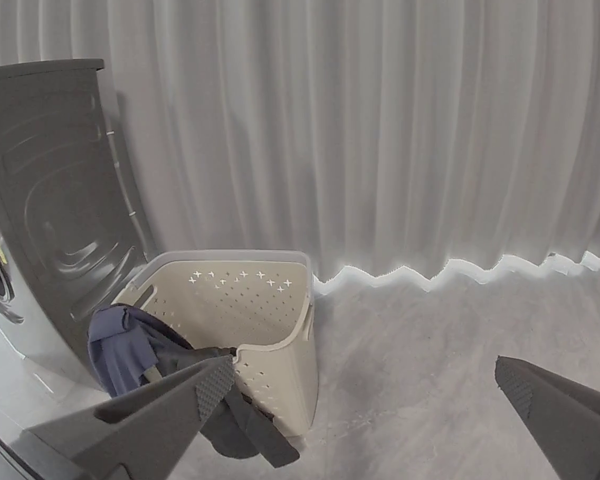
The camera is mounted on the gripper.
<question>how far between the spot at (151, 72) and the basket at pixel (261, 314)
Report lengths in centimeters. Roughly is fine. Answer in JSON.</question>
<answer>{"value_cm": 85}</answer>
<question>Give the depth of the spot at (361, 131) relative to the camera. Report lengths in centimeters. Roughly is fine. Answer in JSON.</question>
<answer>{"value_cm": 77}</answer>
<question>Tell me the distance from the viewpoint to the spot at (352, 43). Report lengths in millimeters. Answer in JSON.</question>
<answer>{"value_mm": 637}</answer>
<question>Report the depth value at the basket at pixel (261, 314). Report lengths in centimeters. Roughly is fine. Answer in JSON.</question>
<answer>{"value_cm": 70}</answer>
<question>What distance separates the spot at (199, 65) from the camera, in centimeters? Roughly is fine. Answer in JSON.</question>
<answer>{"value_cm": 75}</answer>
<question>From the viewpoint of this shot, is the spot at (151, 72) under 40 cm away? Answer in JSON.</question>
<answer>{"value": false}</answer>
